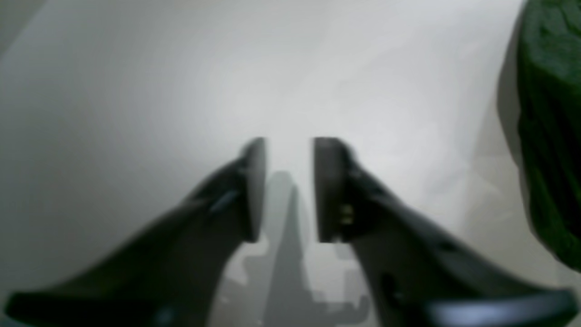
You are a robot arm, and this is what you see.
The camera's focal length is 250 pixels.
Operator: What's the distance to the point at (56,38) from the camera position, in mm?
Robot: It's about 186 millimeters away.
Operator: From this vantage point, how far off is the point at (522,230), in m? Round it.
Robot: Roughly 0.15 meters.
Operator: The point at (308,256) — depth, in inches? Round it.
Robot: Looks like 6 inches.
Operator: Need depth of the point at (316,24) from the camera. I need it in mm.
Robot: It's 179 millimeters away.
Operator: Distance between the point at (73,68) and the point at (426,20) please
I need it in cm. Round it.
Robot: Best guess: 26 centimeters.
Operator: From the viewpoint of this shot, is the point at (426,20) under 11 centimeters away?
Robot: No
